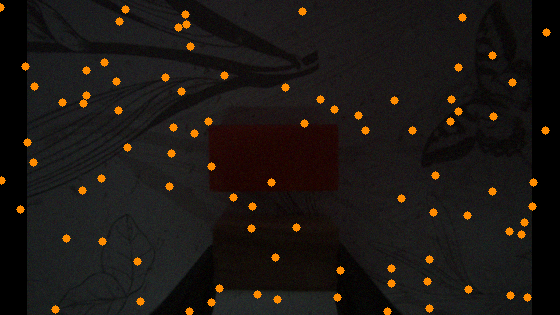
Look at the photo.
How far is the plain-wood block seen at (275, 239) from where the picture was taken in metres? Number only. 0.082
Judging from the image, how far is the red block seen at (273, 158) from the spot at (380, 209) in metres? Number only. 0.068
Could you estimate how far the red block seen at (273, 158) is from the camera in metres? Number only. 0.083
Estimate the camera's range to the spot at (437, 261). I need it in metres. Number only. 0.102
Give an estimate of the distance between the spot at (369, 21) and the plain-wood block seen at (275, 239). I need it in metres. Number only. 0.117
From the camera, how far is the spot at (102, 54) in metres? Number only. 0.094
